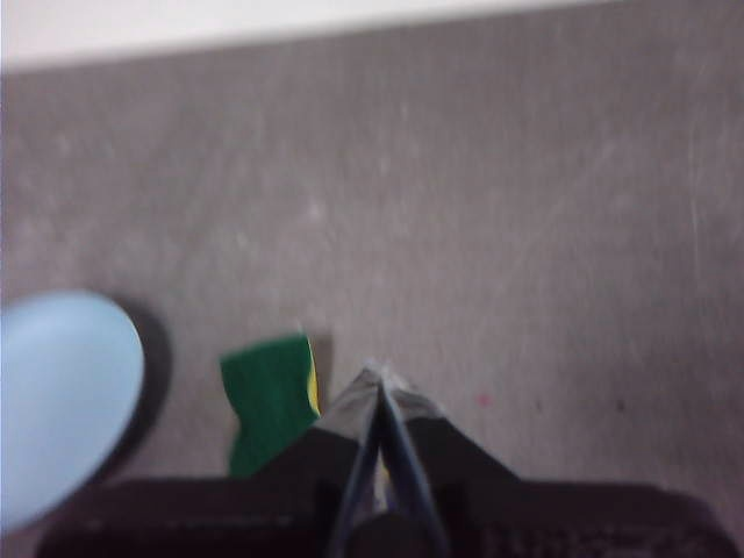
### Should a planner that only sees the right half of the picture be able to grasp the plate at (64,401)?
A: no
B: yes
A

### Should someone behind the camera, looking the same way, grab the plate at (64,401) with their left or right hand if they want to reach across their body?
A: left
B: right
B

